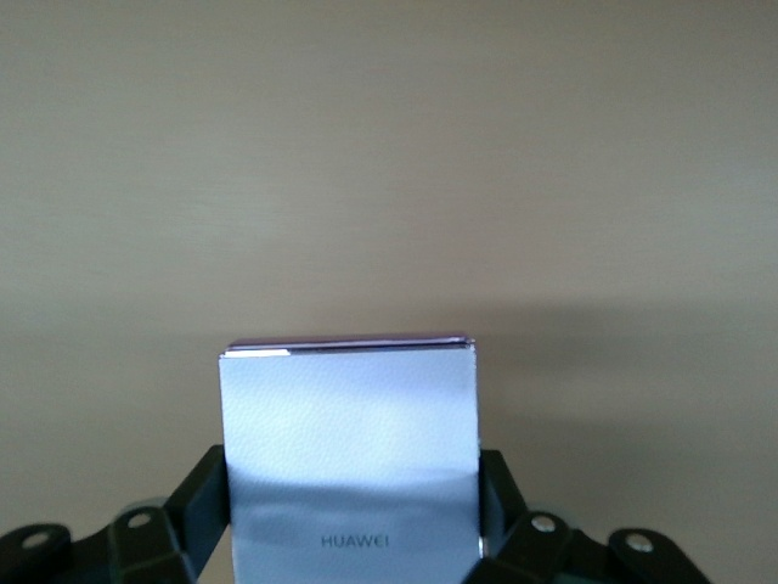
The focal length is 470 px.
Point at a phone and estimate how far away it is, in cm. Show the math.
Location: (353, 450)
Opposite edges: (228, 465), (478, 458)
Apparent size = √((478 - 228)² + (465 - 458)²) = 250 px
Physical size ≈ 7.3 cm
Depth = focal length × physical size / apparent size = 470 × 7.3 / 250 = 13.7 cm
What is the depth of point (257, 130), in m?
0.215
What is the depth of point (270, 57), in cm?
21.3
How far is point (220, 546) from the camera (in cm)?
22.7
